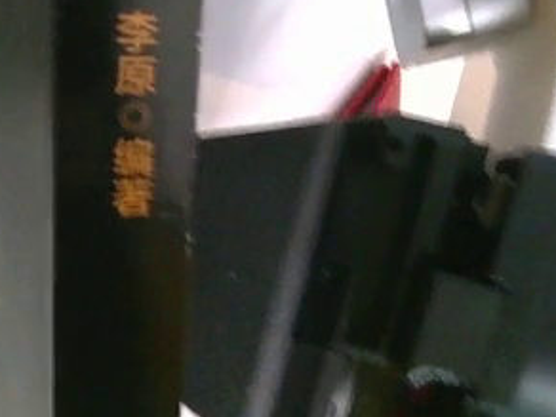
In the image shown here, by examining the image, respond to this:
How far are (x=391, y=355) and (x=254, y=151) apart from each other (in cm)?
4.3

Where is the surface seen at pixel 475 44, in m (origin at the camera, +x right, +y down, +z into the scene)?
(0.040, -0.034, 0.163)

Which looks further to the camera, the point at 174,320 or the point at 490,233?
the point at 490,233

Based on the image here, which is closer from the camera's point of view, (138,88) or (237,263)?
(138,88)

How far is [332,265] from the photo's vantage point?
136 mm

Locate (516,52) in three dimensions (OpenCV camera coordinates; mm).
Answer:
(48, -32, 162)

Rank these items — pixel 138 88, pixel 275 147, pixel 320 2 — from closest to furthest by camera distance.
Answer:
pixel 138 88 < pixel 275 147 < pixel 320 2

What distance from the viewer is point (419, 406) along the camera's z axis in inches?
5.66

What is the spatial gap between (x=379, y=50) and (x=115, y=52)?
29.9cm

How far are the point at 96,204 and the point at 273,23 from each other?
0.20 meters

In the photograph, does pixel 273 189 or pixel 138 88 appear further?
pixel 273 189

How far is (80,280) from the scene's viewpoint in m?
0.07

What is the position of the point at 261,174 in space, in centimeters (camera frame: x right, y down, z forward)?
(-0.3, -0.6, 12.9)

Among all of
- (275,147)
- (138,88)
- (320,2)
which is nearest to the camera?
(138,88)

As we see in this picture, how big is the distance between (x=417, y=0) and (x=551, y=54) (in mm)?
28

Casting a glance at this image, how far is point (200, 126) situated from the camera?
24.6 cm

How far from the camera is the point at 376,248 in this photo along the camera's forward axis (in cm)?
13.7

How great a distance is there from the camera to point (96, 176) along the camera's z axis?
0.07 metres

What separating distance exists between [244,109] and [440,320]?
0.505 feet

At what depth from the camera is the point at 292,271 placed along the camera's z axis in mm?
130

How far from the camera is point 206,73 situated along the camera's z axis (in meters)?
0.24

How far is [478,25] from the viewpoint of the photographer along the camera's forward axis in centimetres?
15.9
